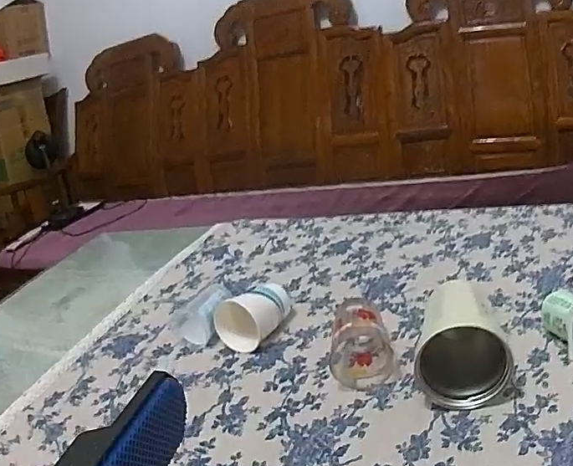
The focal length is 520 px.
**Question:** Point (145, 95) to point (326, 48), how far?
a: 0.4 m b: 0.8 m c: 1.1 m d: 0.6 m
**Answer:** b

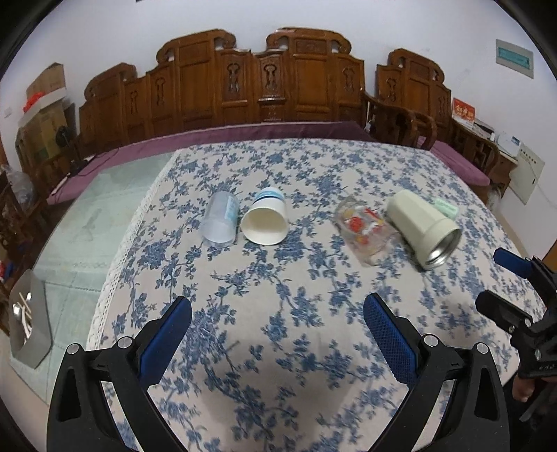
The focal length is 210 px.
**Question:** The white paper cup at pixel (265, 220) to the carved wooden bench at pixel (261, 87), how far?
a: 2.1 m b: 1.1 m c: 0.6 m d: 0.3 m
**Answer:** b

